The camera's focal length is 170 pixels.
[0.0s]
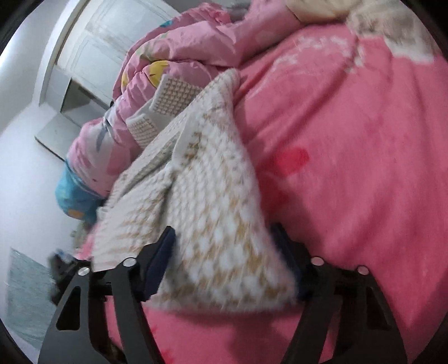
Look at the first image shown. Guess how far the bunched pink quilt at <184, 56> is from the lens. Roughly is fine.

Approximately 329 mm.

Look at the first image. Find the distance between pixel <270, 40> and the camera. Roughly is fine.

It's about 271 mm away.

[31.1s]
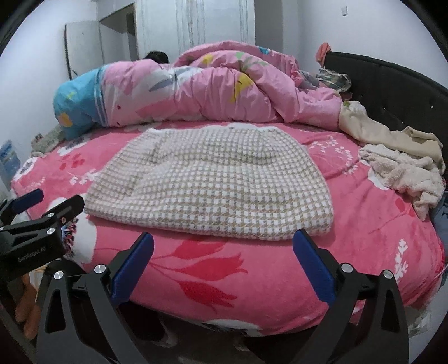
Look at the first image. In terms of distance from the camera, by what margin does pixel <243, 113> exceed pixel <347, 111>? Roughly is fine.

Pixel <243, 113> sits 96 mm further back.

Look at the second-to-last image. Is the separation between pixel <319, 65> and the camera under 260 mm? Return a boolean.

true

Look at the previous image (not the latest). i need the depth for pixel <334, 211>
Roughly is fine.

79 mm, roughly.

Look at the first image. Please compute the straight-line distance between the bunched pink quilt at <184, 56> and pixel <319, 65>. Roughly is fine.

Straight line: 327 mm.

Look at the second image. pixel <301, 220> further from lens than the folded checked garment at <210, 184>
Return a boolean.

false

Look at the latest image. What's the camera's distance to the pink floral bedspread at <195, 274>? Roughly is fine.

I'd estimate 215 mm.

